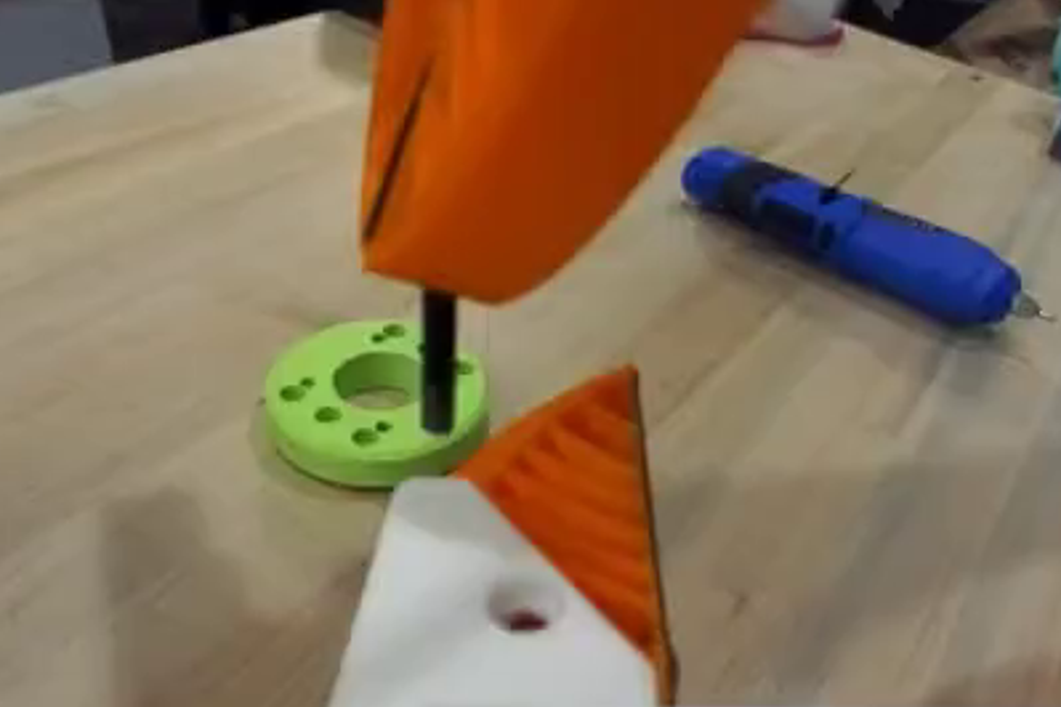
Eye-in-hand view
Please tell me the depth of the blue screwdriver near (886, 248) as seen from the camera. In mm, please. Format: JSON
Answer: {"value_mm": 530}
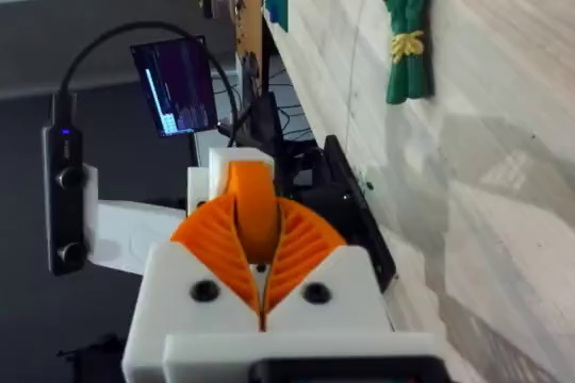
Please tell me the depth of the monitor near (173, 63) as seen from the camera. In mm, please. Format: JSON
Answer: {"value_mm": 2033}
